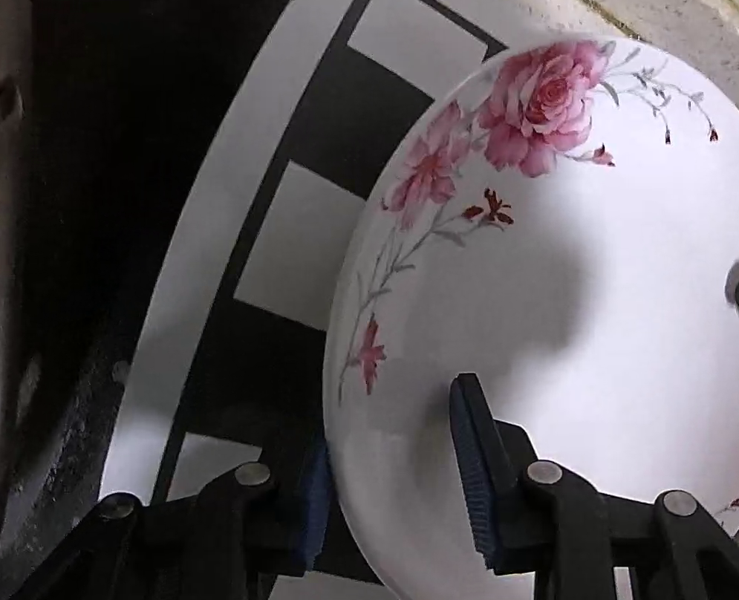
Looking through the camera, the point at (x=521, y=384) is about 0.14 m away.
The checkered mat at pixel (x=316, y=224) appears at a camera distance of 0.12 m.
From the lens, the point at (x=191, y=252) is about 0.11 m away.
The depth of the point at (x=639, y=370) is 0.15 m.
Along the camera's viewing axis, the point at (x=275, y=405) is 0.12 m out.
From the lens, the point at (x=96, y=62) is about 0.10 m away.
